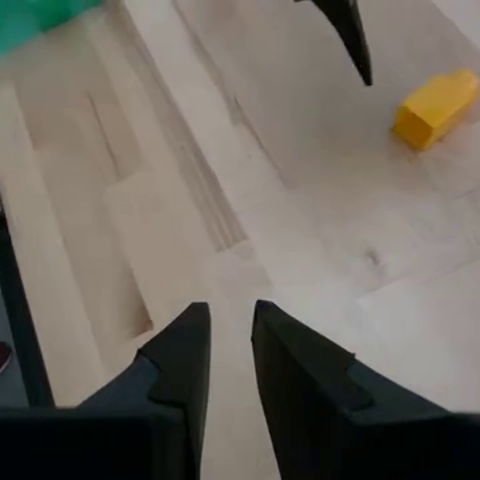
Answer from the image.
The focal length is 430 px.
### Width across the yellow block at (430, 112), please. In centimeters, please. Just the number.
3.5

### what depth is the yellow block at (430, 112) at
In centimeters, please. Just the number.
30.3

